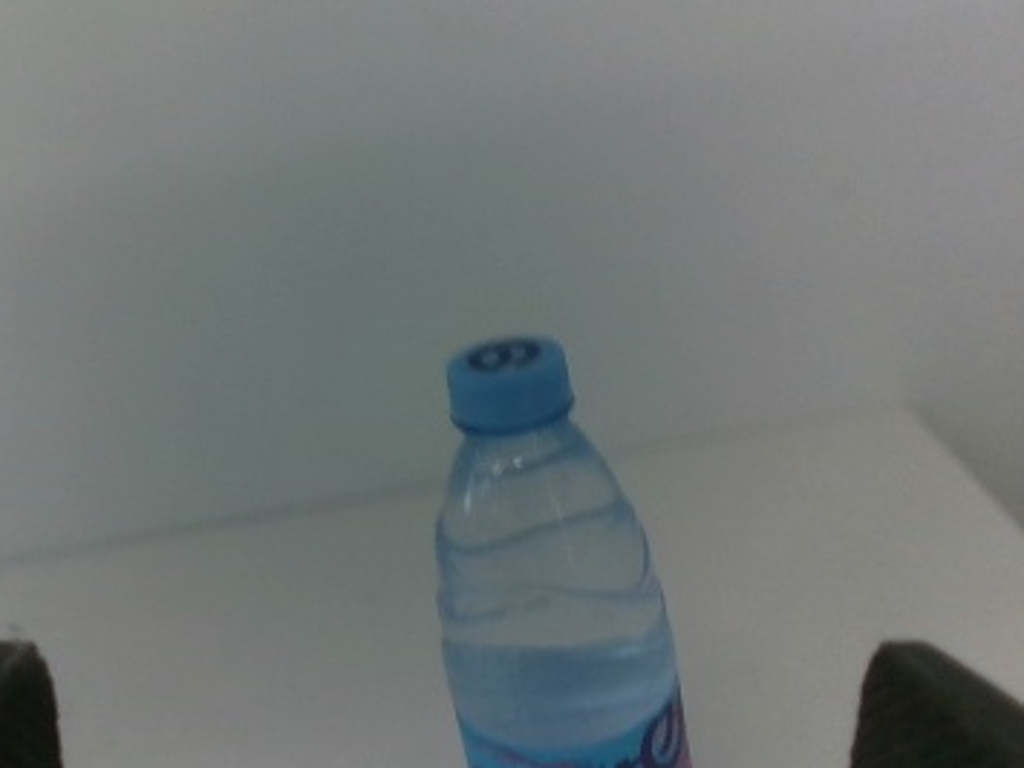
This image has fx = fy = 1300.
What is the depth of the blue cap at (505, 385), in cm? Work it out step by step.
True span ≈ 3.1 cm
Opposite edges: (447, 396), (570, 375)
Apparent span = √((570 - 447)² + (396 - 375)²) = 125 px
Distance = focal length · true span / apparent span = 1300 · 3.1 / 125 = 32.2 cm
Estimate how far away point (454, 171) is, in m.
0.584
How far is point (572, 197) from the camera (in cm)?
58.9
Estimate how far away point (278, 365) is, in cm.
62.1
